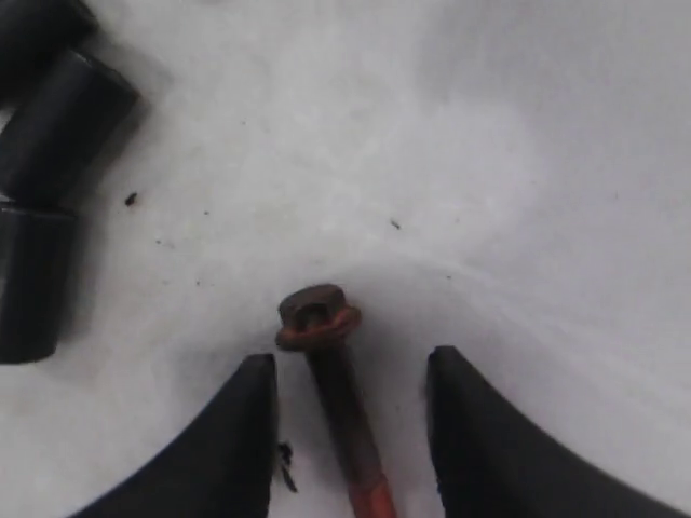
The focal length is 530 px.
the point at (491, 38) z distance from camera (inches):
5
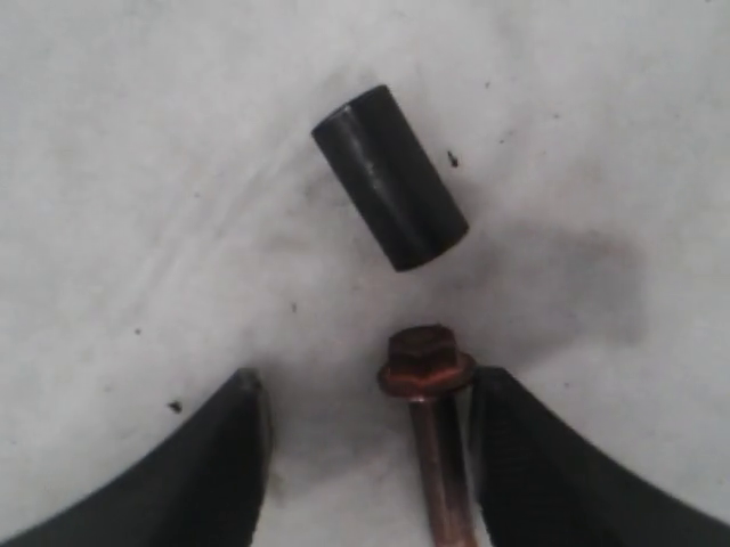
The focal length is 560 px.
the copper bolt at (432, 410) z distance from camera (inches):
5
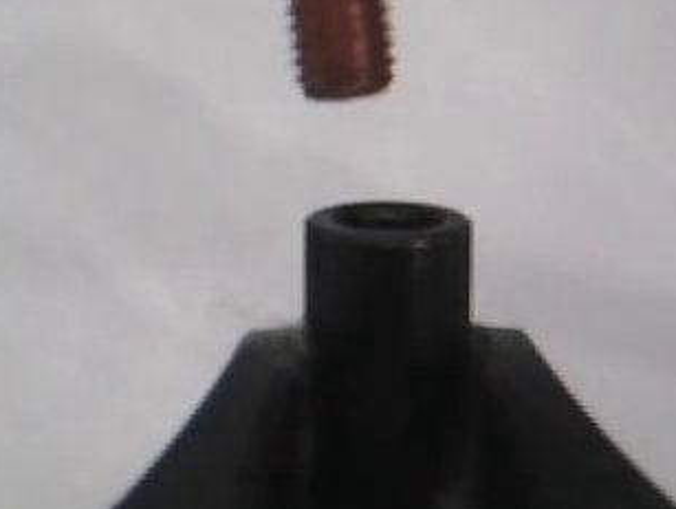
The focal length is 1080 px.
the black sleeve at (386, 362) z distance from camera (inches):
4
